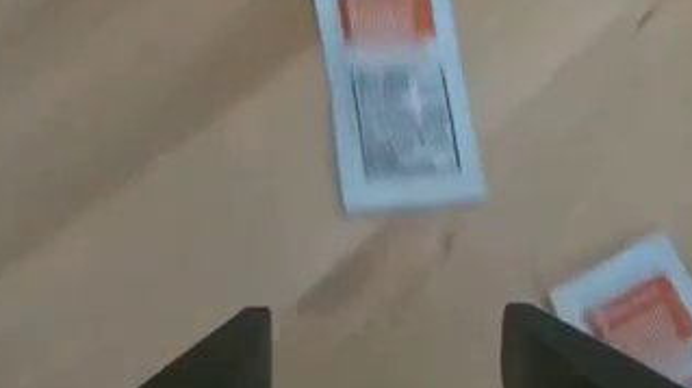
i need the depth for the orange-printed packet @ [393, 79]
Around 15.8 cm.
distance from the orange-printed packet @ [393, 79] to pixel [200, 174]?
Around 4.8 cm.
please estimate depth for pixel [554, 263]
Around 15.1 cm.
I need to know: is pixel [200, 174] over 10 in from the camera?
Nope.
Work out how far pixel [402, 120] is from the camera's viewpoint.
Around 15.6 cm.
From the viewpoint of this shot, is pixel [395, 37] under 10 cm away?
Nope.
